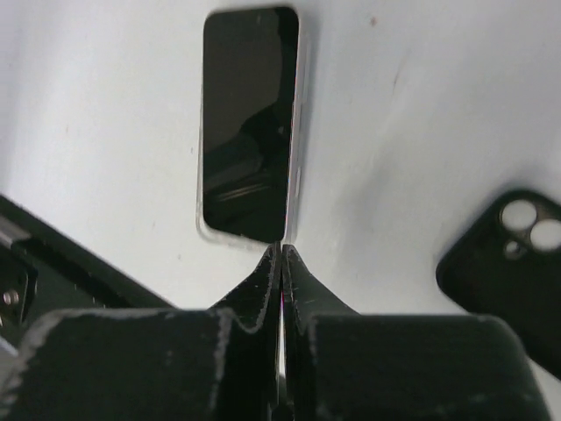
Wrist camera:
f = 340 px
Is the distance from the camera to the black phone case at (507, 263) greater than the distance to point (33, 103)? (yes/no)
No
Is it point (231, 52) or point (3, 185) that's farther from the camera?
For point (231, 52) versus point (3, 185), the deeper object is point (3, 185).
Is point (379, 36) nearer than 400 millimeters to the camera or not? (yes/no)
Yes
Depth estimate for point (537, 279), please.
The photo places point (537, 279) at a depth of 188 millimeters.
